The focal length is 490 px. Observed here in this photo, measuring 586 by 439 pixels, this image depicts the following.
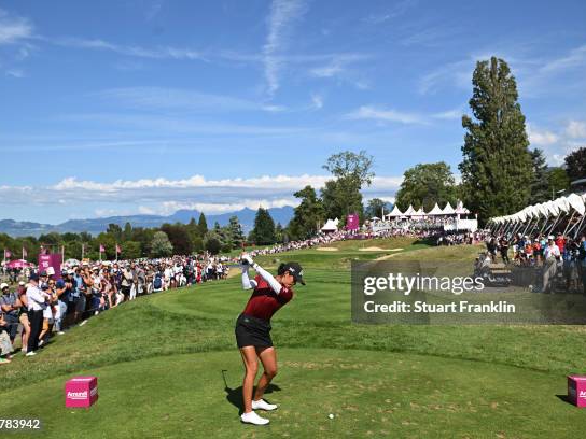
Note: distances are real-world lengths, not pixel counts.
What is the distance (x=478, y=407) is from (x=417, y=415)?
4.36 feet

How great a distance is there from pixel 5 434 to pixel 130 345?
722cm

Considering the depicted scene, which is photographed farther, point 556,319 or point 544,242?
point 544,242

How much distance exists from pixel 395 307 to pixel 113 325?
1052 cm

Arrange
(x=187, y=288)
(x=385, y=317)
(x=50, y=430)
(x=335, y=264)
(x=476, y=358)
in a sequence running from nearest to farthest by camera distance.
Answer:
(x=50, y=430)
(x=476, y=358)
(x=385, y=317)
(x=187, y=288)
(x=335, y=264)

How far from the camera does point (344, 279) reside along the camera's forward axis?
32194 mm

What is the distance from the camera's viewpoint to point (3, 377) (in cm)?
1211

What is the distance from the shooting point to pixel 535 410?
8.64 m

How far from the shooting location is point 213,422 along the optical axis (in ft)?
26.1

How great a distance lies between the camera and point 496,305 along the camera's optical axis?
1644 centimetres

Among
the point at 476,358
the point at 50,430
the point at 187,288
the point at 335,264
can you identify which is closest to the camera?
the point at 50,430

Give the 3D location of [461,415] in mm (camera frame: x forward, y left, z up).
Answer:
(8295, -2874, -3354)

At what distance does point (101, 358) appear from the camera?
13.4 meters

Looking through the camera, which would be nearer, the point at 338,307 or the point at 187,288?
the point at 338,307

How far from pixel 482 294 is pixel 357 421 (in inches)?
408

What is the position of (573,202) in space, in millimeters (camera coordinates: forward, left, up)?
(31010, -17877, 1057)

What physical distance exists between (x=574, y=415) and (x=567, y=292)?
465 inches

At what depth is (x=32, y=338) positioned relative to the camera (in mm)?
15324

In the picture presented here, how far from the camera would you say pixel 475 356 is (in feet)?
41.9

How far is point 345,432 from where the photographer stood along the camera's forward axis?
7.56 m

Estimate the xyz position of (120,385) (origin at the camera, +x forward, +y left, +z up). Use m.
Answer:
(10.34, 3.68, -3.55)

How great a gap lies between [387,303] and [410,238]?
6543cm
